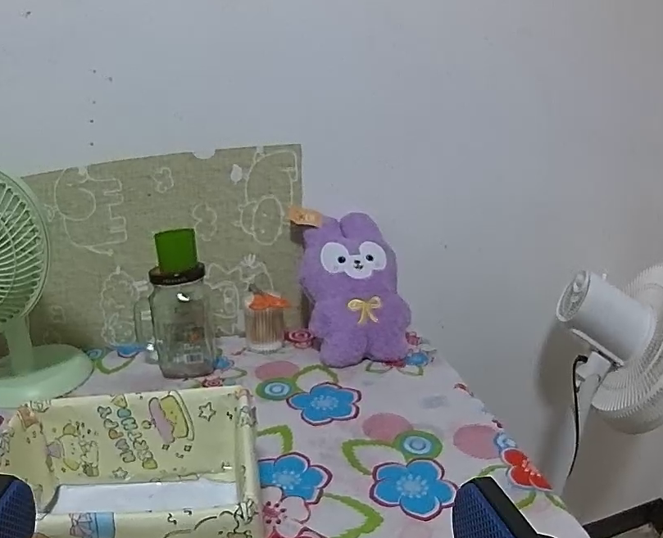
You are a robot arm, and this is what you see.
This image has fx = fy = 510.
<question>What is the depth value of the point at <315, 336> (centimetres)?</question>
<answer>Approximately 66.9 cm.</answer>
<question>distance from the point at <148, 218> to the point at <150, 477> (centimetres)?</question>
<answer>Approximately 42.1 cm.</answer>
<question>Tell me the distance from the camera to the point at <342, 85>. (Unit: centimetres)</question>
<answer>Approximately 71.3 cm.</answer>
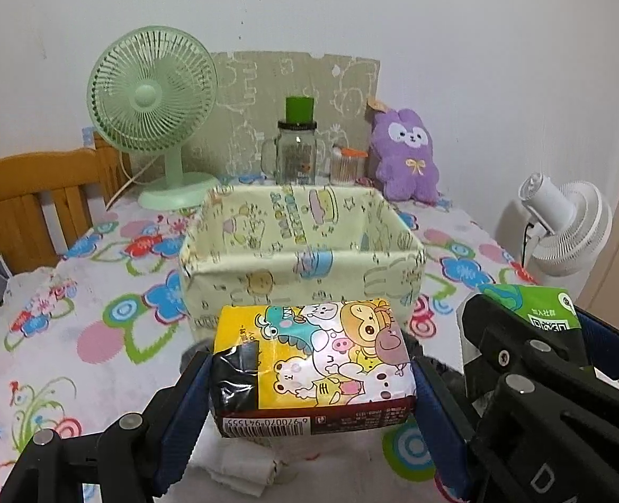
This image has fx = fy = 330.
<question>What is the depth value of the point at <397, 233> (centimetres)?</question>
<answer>Approximately 29.9 cm.</answer>
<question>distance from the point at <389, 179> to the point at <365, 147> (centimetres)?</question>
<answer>Approximately 14.1 cm.</answer>
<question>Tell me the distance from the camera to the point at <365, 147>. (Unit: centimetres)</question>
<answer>Approximately 71.9 cm.</answer>
